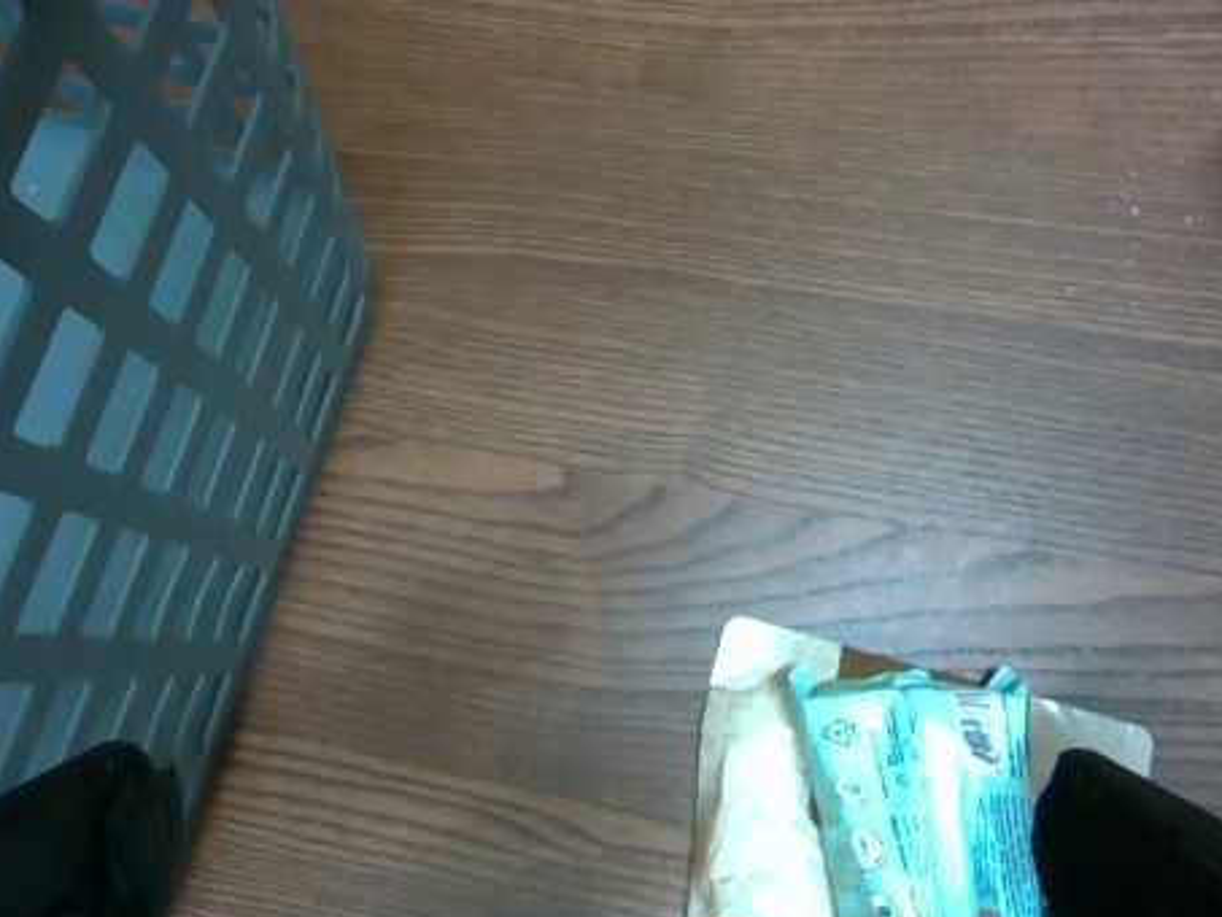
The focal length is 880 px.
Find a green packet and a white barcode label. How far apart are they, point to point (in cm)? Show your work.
Green packet: at (918, 753), depth ≈ 28.3 cm
White barcode label: at (977, 705), depth ≈ 29.3 cm
Gap in the image plane ≈ 2.7 cm
Depth gap = 29.3 - 28.3 = 1.0 cm
Distance = √(gap in the image plane² + depth gap²) = √(2.7² + 1.0²) = 2.9 cm
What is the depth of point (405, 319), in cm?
36.9
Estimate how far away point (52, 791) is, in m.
0.079
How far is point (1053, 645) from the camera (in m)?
0.322
